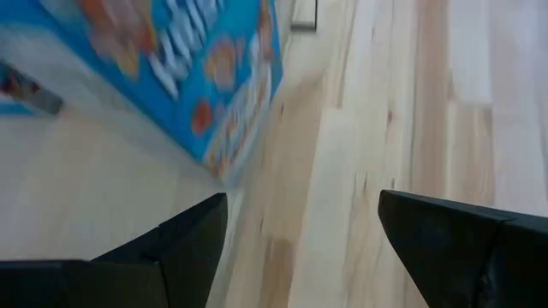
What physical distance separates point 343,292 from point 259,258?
0.272ft

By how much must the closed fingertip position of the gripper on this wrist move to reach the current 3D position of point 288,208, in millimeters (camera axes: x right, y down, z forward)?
(1, 33, 172)

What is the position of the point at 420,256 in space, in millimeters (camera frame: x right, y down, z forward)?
(42, 29, 80)

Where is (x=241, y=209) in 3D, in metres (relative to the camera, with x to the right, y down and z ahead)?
(-0.037, 0.054, 0.287)

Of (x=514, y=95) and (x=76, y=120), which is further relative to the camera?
(x=514, y=95)

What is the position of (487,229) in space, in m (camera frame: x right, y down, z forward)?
(0.049, 0.017, 0.063)

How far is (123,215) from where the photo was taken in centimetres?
14.0

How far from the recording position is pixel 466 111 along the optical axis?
0.30 metres

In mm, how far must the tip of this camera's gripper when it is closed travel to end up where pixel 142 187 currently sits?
87

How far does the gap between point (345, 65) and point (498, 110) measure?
0.17 metres

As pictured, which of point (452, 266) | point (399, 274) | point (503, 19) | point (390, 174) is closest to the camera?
point (452, 266)

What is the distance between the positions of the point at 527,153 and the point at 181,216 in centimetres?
34.2

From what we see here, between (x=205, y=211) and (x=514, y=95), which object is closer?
(x=205, y=211)

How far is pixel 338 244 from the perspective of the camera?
26.5 centimetres

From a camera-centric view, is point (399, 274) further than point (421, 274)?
Yes

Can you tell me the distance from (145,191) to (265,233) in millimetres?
155

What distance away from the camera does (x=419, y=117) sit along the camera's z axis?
301mm

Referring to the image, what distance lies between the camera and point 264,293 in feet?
0.84

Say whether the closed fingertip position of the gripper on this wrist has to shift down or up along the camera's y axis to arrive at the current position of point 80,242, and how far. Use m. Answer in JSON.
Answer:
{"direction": "down", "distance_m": 0.024}

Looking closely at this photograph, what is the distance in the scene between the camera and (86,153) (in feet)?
0.50

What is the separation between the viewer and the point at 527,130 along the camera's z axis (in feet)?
0.93

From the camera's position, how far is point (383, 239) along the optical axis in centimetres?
26.2

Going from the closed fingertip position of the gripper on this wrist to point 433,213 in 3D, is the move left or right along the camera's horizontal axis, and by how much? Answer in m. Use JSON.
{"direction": "right", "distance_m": 0.035}

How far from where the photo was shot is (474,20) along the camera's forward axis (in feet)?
1.10

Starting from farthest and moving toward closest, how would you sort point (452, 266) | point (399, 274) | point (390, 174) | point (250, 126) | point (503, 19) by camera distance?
point (503, 19) > point (390, 174) > point (399, 274) > point (250, 126) > point (452, 266)

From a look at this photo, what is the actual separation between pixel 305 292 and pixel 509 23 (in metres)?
0.39

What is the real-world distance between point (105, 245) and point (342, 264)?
20.0 centimetres
